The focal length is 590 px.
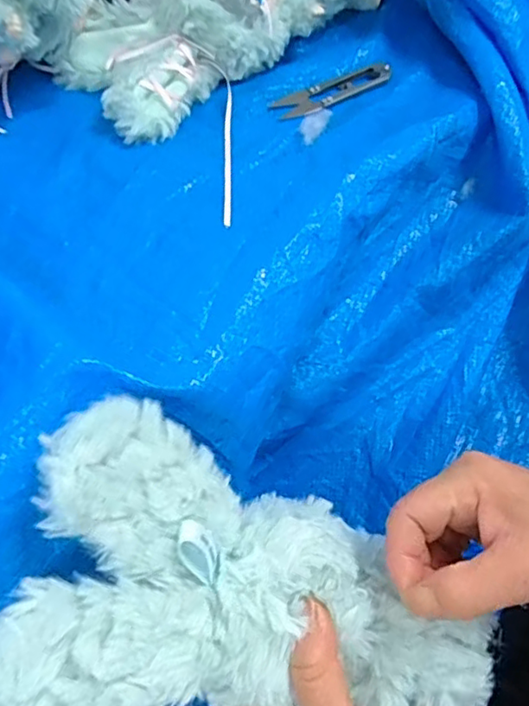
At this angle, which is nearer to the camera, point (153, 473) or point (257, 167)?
point (153, 473)

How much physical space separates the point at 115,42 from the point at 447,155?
254 mm

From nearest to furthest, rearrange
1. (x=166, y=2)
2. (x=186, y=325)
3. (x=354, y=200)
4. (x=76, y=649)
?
1. (x=76, y=649)
2. (x=186, y=325)
3. (x=354, y=200)
4. (x=166, y=2)

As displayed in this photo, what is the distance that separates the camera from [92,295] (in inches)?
12.91

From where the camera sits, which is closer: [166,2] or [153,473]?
[153,473]

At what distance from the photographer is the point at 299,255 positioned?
1.112 feet

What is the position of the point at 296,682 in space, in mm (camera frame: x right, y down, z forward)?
(14, 136, 248)

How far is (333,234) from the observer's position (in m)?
0.35

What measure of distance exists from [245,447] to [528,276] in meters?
0.33

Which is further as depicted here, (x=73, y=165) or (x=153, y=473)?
(x=73, y=165)

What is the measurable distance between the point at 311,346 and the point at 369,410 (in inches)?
2.98

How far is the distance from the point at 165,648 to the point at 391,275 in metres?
0.28

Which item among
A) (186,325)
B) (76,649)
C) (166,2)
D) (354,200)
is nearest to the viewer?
(76,649)

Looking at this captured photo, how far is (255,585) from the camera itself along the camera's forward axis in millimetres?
258

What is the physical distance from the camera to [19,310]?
0.29 metres

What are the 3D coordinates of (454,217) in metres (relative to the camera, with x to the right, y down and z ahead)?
(0.143, -0.102, 0.429)

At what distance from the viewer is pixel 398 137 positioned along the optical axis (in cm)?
38.8

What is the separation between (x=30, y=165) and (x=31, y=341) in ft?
0.52

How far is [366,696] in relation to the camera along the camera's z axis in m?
0.27

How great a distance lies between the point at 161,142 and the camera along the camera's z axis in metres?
0.40

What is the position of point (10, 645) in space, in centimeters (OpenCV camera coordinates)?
(-9.2, 10.7, 22.8)

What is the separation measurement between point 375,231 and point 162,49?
0.634 ft

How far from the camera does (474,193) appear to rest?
429 millimetres
